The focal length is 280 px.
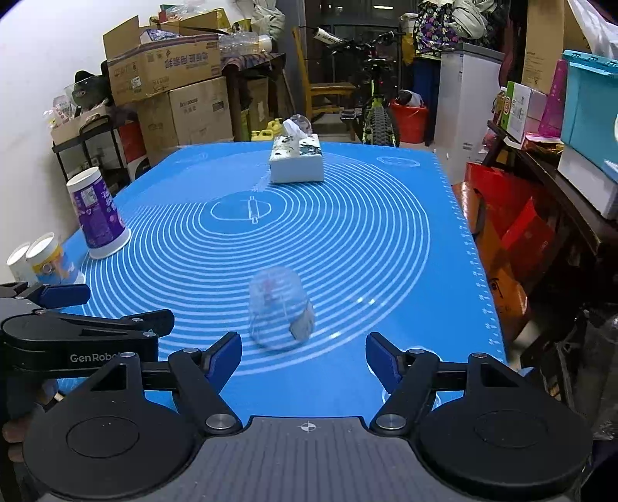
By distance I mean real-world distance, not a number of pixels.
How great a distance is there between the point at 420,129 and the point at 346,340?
6.930 ft

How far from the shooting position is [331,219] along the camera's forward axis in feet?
1.279

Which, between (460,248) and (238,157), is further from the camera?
(238,157)

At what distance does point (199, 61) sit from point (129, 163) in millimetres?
563

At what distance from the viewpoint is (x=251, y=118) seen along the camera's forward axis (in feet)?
5.088

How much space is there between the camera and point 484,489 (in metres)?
0.033

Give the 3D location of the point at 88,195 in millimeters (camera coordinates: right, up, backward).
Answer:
(-300, 104, -303)

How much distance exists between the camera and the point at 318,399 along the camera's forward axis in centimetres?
20.8

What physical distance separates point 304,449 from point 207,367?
0.063m

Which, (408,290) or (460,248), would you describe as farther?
(460,248)

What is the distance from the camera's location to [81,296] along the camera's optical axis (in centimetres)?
19.9

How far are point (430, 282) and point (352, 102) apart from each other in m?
1.676

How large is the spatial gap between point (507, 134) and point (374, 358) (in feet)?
3.739

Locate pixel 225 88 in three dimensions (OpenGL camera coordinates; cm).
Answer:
(-40.1, 90.3, -118.0)

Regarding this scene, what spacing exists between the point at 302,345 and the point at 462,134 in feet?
4.860

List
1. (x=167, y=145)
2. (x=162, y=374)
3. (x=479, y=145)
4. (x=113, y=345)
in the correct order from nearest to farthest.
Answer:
(x=162, y=374)
(x=113, y=345)
(x=167, y=145)
(x=479, y=145)

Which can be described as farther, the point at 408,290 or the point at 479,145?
the point at 479,145

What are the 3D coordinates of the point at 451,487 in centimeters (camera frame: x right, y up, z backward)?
(2.6, -3.9, -3.7)

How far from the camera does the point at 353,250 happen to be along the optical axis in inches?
13.36

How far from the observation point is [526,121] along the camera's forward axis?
2.124ft

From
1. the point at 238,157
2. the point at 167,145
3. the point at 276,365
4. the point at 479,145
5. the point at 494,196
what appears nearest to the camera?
the point at 276,365

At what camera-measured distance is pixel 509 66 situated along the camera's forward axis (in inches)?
29.42

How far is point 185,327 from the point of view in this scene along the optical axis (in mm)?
265
